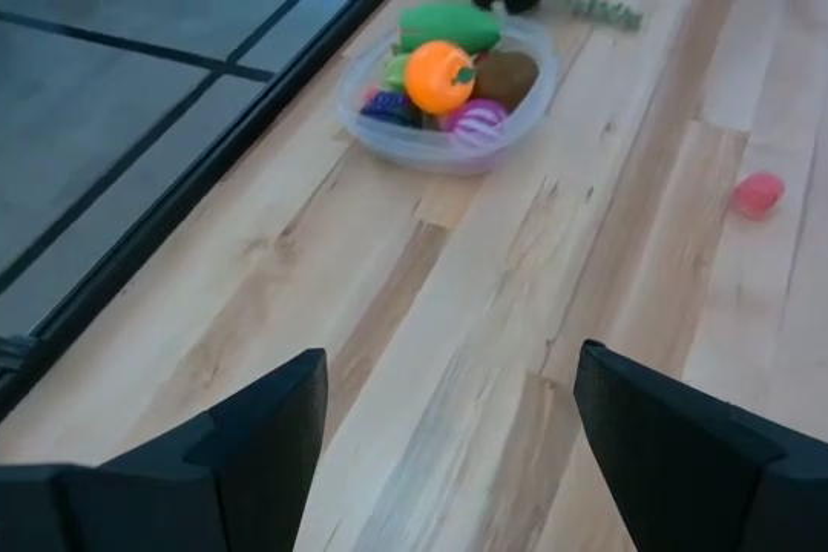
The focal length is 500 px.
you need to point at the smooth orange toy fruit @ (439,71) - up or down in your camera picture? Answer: up
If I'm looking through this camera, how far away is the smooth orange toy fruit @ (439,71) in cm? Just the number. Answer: 37.5
